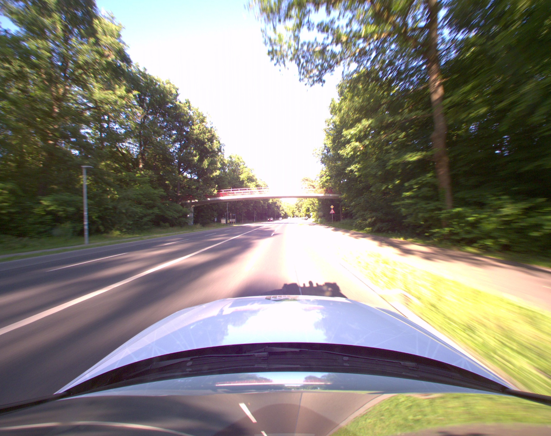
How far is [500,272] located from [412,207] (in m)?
5.53

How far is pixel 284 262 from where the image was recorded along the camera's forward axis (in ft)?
23.3

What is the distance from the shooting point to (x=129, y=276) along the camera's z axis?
5.63 m

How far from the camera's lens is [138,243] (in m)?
12.7

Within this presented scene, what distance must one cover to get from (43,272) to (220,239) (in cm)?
972

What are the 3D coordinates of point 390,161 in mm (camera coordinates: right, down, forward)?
(5052, -2479, 9407)

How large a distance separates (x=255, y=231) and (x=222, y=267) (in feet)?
55.7

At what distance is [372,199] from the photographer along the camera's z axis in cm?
1961

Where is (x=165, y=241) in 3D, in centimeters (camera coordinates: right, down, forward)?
(-762, 163, 1385)

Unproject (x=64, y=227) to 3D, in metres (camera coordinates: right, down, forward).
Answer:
(-15.52, 0.80, 14.90)

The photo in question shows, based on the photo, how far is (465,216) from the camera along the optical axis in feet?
27.7

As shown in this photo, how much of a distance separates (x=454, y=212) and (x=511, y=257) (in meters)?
2.27

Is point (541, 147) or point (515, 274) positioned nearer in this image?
point (515, 274)

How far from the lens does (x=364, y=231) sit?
1883cm

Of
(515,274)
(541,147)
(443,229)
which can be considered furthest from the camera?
(443,229)

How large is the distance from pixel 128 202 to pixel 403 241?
77.7 ft

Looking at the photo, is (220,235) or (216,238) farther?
(220,235)

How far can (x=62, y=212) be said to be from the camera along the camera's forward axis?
15.2m

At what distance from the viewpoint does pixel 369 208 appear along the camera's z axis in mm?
18966

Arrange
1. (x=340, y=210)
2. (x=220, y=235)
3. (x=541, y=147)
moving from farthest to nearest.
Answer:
(x=340, y=210) > (x=220, y=235) > (x=541, y=147)

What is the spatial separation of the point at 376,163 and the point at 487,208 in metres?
5.47

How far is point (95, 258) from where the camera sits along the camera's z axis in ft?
26.2
